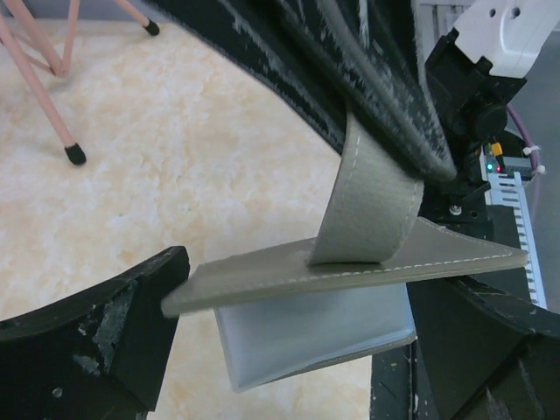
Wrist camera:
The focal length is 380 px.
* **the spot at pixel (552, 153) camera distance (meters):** 0.452
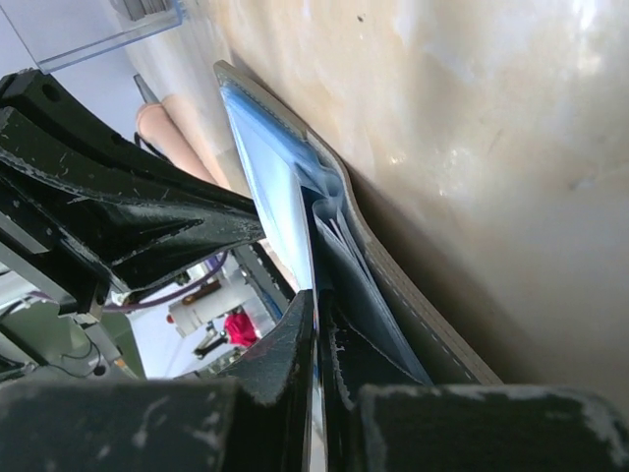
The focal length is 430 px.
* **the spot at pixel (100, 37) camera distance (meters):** 0.179
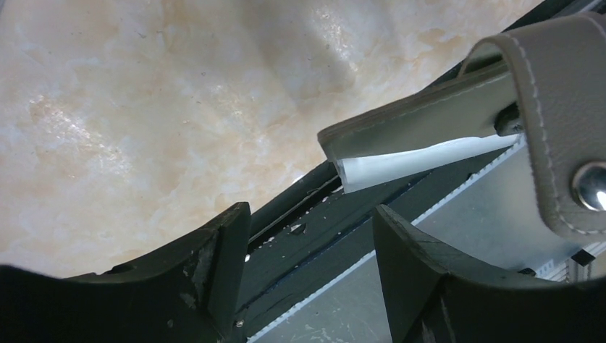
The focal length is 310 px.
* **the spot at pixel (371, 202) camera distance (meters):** 0.363
